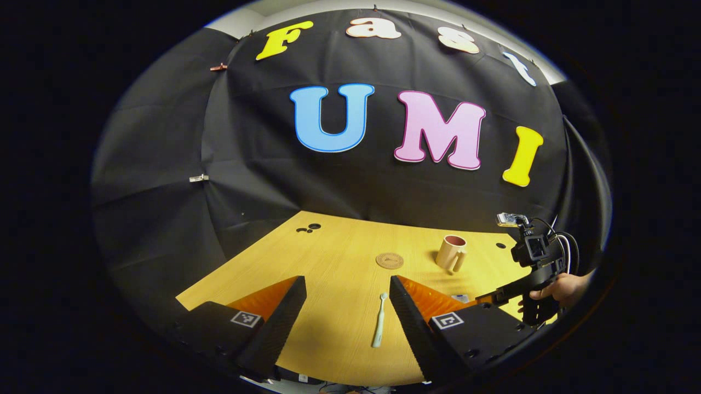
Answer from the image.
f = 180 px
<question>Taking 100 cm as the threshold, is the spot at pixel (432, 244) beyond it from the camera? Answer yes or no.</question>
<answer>No.</answer>
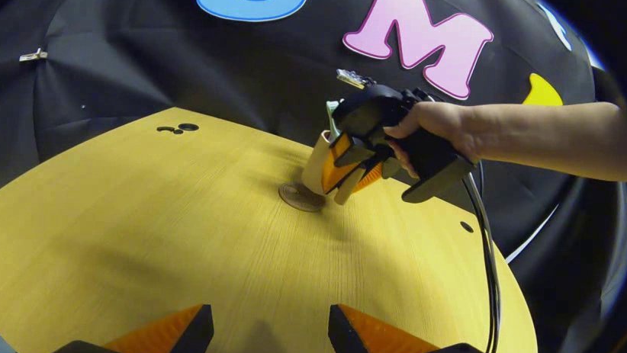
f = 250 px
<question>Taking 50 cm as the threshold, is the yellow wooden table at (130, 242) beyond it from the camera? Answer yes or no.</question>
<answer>No.</answer>
